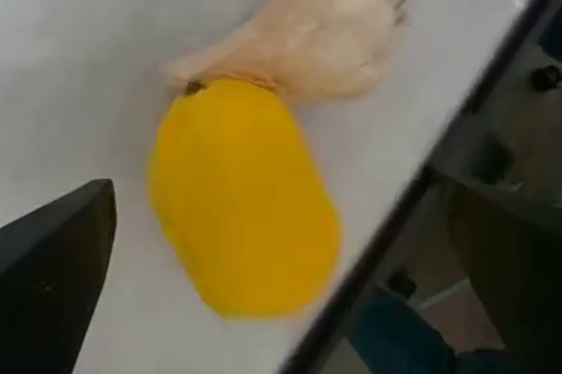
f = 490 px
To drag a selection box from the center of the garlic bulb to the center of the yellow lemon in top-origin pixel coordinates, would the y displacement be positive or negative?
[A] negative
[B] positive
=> B
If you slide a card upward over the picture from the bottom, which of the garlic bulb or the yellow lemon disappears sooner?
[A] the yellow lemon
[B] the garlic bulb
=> A
